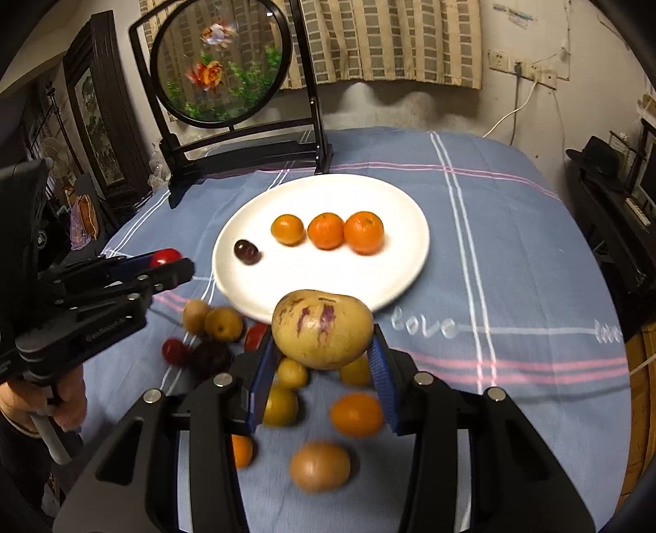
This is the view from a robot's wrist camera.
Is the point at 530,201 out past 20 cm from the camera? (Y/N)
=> Y
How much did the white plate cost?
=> I can't tell what the plate cost, because the photo doesn't show its price.
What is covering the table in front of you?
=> The table is covered with a blue cloth that has white and pink stripes.
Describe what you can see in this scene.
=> A round table with a striped blue cloth holds a white plate with three orange fruits and a small dark one on it, and more fruits and round produce lie on the cloth nearby. A yellowish item with purple markings is between the jaws of the near gripper, and another gripper held by a hand reaches in from the left. Behind the plate is a black frame holding a round panel decorated with fish and green plants, with a patterned curtain at the back.
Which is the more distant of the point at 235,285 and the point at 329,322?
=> point at 235,285
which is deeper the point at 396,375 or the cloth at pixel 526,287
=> cloth at pixel 526,287
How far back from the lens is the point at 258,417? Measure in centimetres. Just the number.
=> 6.9
